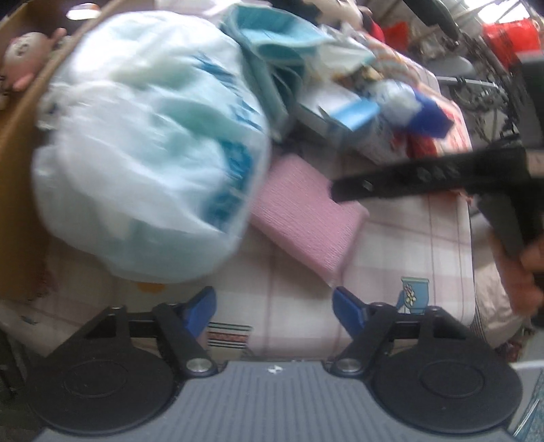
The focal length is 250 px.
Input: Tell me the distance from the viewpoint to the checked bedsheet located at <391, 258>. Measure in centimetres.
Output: About 28.4 cm from the camera.
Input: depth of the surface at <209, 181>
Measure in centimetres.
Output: Somewhere near 12.2 cm.
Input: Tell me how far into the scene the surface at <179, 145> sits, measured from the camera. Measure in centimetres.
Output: The depth is 12.0 cm.
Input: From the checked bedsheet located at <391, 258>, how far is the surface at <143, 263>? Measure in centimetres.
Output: ~26.5 cm
